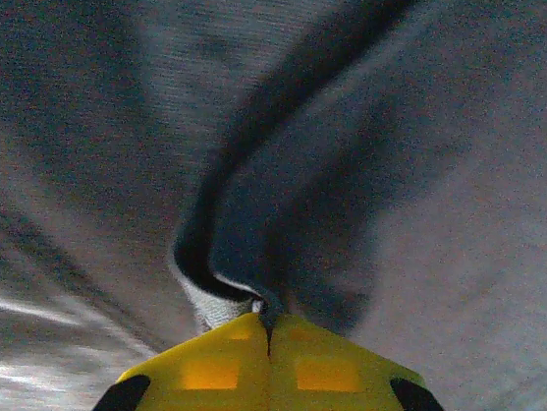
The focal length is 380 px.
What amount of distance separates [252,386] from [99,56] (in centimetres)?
7.0

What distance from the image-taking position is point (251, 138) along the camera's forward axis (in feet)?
0.300

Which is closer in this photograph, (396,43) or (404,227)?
(396,43)

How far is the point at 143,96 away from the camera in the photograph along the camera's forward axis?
0.276 ft

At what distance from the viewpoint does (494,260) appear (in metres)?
0.164

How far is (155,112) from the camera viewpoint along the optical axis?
0.286 ft

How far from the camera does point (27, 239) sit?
0.311ft

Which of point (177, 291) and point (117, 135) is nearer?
point (117, 135)

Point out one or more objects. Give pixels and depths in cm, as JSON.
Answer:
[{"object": "dark cloth", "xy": [246, 256], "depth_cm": 10.5}]

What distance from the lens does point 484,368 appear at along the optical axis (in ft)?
0.724

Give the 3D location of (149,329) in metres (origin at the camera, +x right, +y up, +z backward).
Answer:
(-0.041, -0.041, -0.126)

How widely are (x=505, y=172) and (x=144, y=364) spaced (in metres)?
0.131

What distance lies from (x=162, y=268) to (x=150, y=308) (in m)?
0.017

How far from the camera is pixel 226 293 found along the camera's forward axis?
10.0 centimetres

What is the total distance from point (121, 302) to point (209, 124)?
0.063 meters

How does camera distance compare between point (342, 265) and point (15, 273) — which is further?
point (342, 265)

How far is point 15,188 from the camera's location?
0.289 ft

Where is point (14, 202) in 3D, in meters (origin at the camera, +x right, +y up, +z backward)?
(-0.062, 0.001, -0.090)
